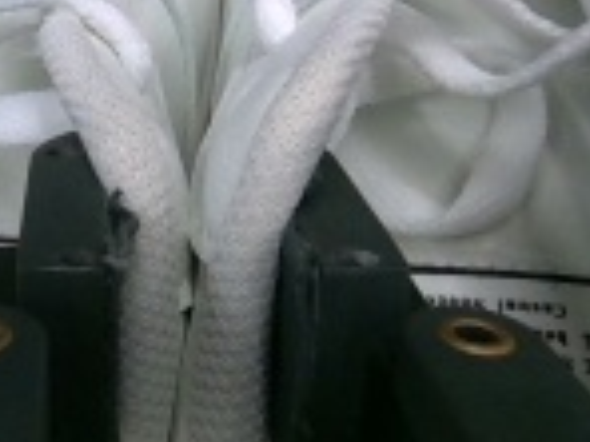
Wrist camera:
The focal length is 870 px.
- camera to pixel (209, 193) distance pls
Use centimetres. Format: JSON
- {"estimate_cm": 10.0}
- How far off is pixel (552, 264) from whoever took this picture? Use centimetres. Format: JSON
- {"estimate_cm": 13.0}
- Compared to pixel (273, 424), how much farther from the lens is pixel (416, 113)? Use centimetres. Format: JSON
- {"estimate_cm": 5.1}
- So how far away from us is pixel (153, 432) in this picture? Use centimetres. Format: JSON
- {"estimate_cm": 9.3}
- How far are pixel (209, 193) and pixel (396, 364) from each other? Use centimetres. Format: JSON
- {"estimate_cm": 3.2}
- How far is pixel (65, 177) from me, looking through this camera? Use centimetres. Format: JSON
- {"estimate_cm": 9.6}
